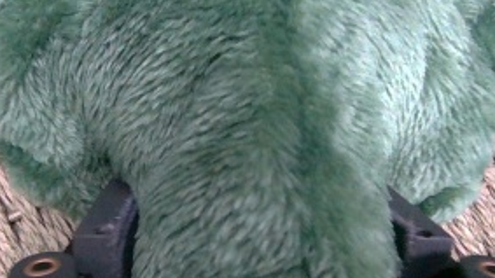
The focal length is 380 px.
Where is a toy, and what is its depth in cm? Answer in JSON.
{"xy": [250, 140], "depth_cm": 6.9}
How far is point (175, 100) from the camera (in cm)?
7.6
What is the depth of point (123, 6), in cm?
7.9
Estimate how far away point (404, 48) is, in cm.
8.1
